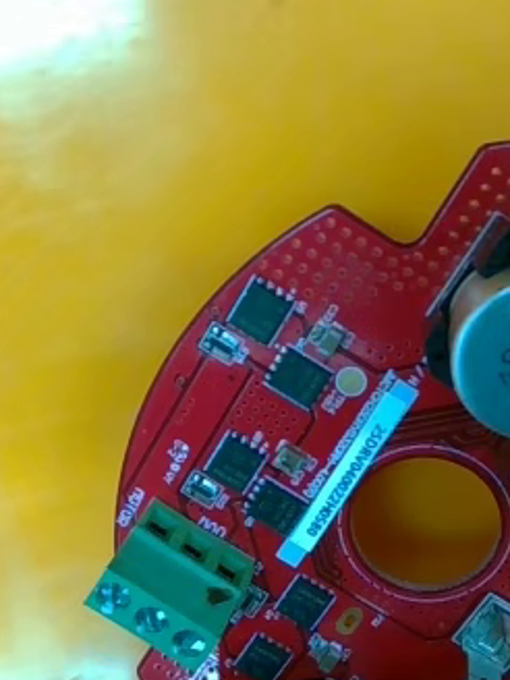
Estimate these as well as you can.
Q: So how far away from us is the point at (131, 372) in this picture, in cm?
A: 11.0 cm
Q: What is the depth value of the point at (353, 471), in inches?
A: 3.9 in
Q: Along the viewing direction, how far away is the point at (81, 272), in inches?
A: 4.2 in
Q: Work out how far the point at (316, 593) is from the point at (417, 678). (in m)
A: 0.018 m
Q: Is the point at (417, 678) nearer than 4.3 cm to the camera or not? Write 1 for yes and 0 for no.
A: 0
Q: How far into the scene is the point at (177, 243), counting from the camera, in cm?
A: 10.5 cm
